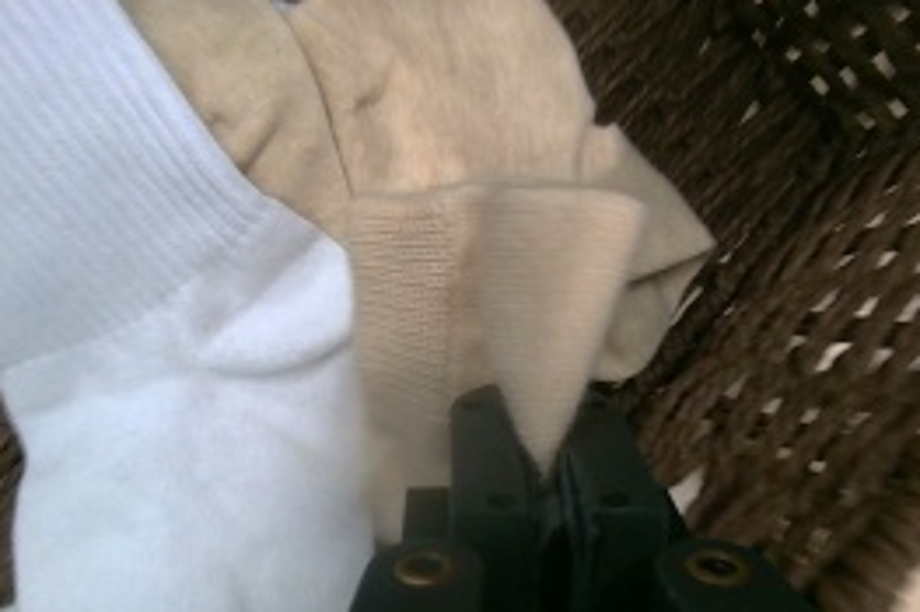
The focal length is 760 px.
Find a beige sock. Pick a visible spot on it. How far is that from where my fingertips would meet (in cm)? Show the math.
Where the fingertips would meet: at (519, 449), depth ≈ 11.4 cm
Beige sock: at (211, 22), depth ≈ 15.8 cm
Forward = object depth - fingertip depth = 15.8 - 11.4 = 4.4 cm
Right of the fingertips ≈ -6.0 cm
Down from the fingertips ≈ -8.6 cm
Total distance = √(forward² + right² + down²) = √(4.4² + (-6.0)² + (-8.6)²) = 11.4 cm
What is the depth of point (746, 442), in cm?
15.6
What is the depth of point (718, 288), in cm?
21.9
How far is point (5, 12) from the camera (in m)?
0.141
